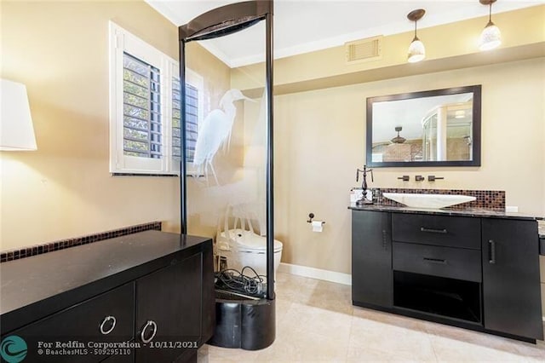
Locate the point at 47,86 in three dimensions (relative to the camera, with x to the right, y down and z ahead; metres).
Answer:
(-1.16, -0.49, 1.28)

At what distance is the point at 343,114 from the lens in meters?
2.70

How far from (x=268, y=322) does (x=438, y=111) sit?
231 centimetres

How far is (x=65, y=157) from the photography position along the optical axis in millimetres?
1353

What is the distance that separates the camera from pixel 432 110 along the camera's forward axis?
2.31 metres

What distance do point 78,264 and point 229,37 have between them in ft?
6.07

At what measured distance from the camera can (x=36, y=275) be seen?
0.95 m

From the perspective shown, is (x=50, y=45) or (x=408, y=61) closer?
(x=50, y=45)

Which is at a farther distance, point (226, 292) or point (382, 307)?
point (382, 307)

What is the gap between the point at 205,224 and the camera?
2068 millimetres

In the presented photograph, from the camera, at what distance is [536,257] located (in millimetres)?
1662

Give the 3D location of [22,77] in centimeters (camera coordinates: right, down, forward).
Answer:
(-120, -50, 119)

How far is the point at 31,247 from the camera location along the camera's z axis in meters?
1.22

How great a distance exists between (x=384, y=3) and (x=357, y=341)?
2.50 m

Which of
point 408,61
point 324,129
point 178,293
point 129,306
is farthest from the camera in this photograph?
point 324,129

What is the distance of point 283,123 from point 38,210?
235 centimetres

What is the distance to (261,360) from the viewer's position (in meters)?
1.55

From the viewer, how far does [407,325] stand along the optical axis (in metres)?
1.93

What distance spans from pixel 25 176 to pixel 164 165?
2.76ft

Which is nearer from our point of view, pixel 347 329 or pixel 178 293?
pixel 178 293

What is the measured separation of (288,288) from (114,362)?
182 centimetres

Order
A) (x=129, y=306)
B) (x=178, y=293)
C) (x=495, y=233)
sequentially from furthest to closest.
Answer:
(x=495, y=233)
(x=178, y=293)
(x=129, y=306)

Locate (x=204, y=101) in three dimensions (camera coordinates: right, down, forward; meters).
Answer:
(-0.55, -0.65, 2.03)
